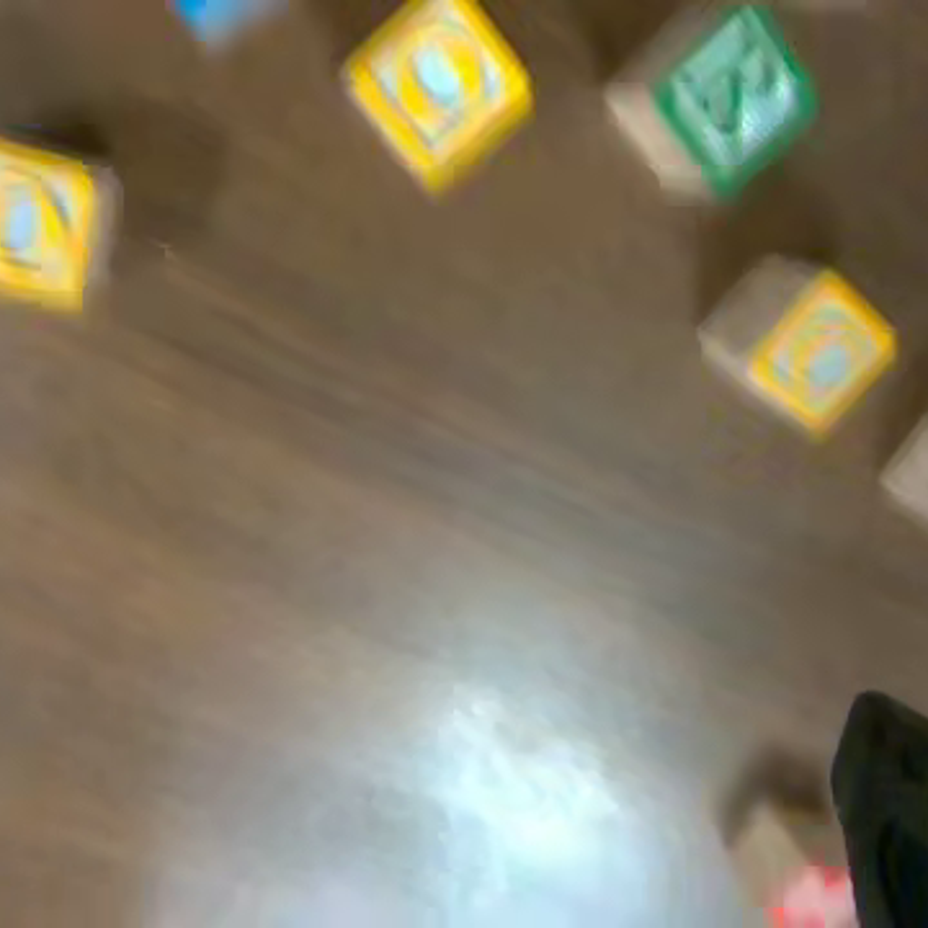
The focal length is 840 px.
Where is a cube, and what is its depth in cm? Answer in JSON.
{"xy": [797, 338], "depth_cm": 21.2}
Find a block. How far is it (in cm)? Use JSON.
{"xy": [712, 99], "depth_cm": 18.8}
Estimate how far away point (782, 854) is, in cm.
29.9
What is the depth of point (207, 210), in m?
0.217
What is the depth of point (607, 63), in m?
0.212
